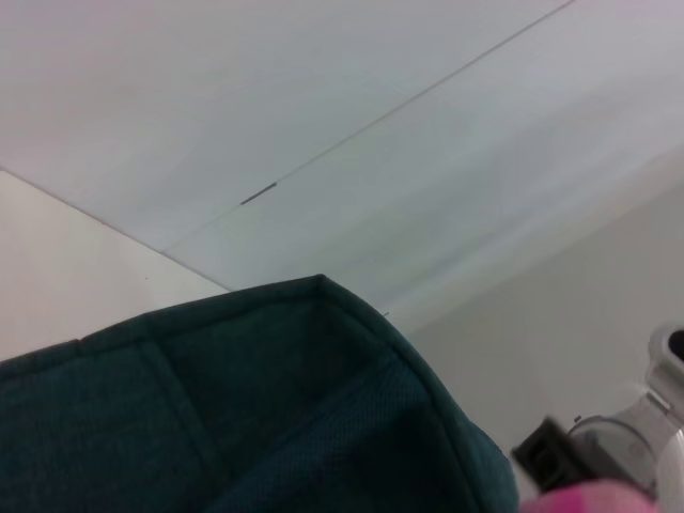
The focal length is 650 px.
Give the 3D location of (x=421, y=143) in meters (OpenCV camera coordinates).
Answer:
(0.100, -0.135, 0.757)

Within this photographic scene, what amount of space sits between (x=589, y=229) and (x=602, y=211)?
107 mm

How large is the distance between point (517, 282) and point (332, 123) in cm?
113.3

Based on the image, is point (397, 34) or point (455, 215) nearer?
point (397, 34)

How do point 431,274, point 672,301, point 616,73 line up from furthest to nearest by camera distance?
1. point 672,301
2. point 431,274
3. point 616,73

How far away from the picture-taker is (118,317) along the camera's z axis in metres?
0.54

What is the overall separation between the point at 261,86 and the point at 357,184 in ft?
0.84

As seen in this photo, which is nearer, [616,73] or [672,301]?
[616,73]

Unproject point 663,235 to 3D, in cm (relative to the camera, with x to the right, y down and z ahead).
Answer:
(81.1, -5.9, 162.7)

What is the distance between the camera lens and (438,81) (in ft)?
2.15

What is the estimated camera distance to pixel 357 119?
0.65 meters

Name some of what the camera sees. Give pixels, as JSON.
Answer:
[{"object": "peach", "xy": [599, 500]}]

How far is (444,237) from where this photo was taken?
43.42 inches

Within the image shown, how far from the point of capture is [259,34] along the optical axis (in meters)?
0.48

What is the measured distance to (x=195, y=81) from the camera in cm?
49.3

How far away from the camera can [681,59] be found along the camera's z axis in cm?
90.5

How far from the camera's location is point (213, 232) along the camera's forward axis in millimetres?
712

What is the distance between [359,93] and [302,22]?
0.13 m
